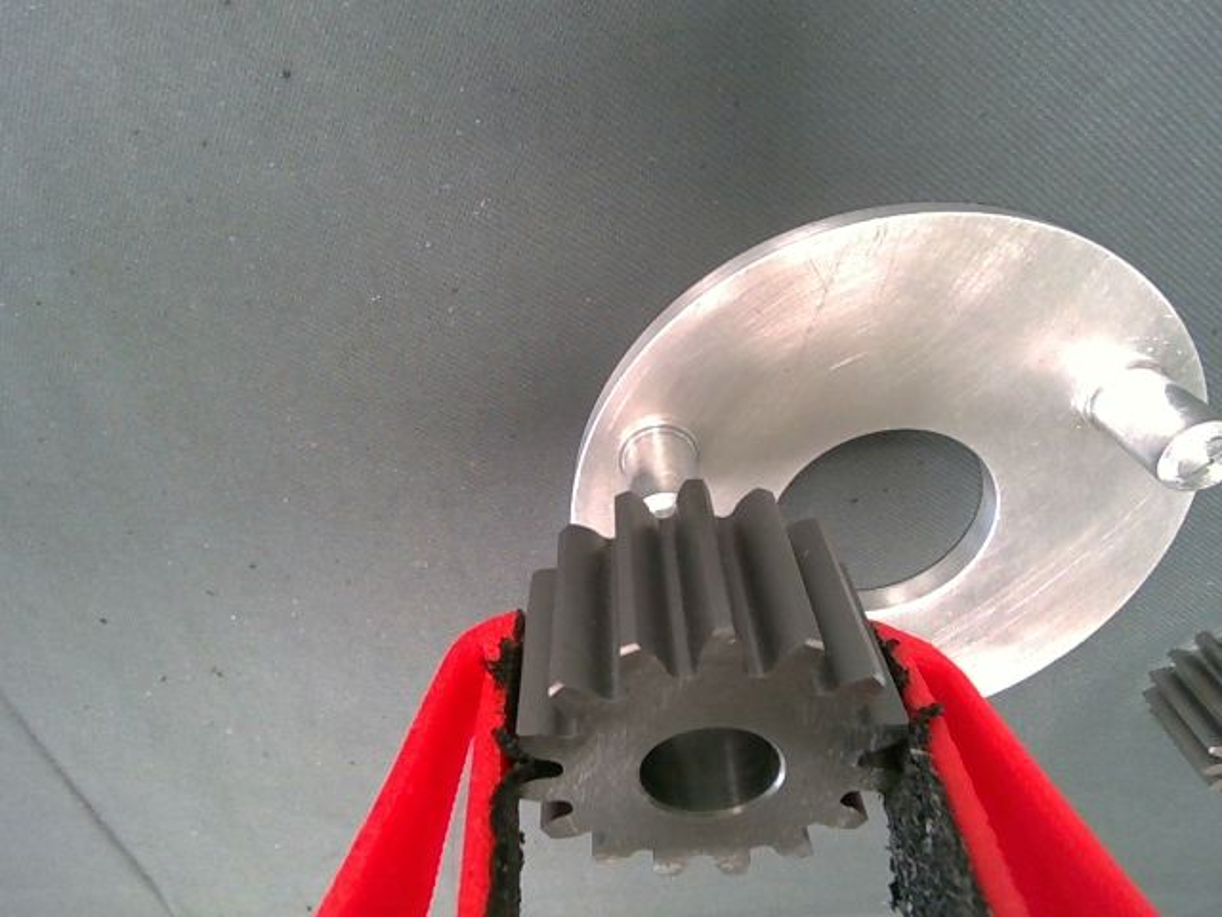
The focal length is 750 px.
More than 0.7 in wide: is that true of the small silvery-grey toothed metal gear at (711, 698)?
yes

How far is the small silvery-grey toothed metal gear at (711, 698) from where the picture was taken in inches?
2.8

